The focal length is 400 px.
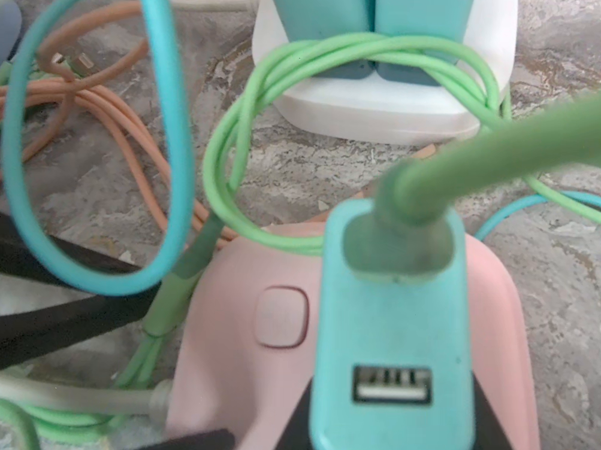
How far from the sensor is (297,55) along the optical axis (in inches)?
4.22

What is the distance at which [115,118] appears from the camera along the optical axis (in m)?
0.18

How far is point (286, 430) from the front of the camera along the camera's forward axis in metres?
0.08

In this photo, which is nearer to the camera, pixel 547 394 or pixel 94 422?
pixel 547 394

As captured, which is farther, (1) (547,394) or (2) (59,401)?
(2) (59,401)

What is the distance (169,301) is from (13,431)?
79 mm

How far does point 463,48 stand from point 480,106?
1.6 centimetres

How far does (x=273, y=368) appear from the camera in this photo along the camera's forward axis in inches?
4.72

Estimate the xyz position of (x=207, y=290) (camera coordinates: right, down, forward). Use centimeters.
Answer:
(-2.6, 1.7, 13.0)

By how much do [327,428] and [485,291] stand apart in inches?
2.46

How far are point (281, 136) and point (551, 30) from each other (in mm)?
128

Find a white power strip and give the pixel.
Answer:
(392, 105)

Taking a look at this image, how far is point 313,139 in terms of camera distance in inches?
6.53

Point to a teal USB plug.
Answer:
(392, 341)

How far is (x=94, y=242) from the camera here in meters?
0.18

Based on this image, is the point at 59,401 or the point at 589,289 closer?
the point at 589,289

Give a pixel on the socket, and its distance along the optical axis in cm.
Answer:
[497,310], 10.6 cm

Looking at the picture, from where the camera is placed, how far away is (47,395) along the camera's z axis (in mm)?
156

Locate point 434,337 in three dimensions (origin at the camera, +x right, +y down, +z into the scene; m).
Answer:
(0.022, 0.017, 0.065)

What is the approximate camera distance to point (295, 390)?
11.7 cm
